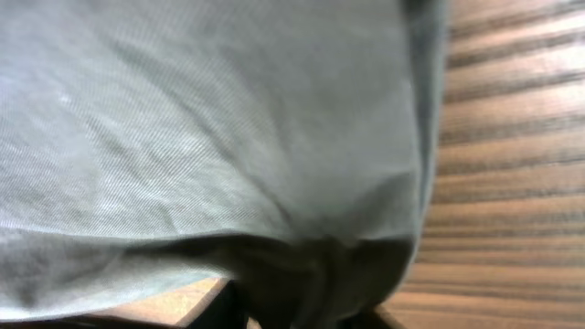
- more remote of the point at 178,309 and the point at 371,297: the point at 178,309
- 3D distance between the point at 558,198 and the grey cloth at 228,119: 6.5 centimetres
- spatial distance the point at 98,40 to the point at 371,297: 7.6 centimetres
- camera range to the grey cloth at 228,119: 5.6 centimetres
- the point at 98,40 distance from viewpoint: 4.9 centimetres
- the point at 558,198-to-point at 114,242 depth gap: 4.0 centimetres
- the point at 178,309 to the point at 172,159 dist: 14.9 centimetres
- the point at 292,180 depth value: 6.4 centimetres
